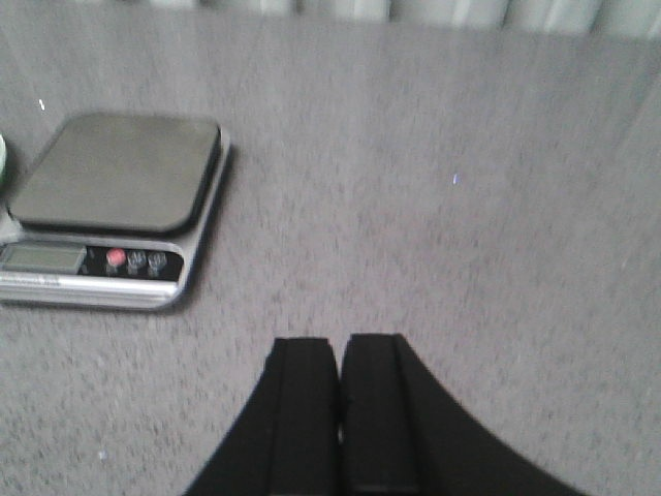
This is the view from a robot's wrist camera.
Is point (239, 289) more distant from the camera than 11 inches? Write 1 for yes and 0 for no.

1

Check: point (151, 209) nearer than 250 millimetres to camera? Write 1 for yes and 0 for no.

0

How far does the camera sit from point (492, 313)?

Around 37.2 centimetres.

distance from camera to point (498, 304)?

It's roughly 37.8 centimetres from the lens.

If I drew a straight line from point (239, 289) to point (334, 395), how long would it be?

Around 29.5 centimetres, point to point.

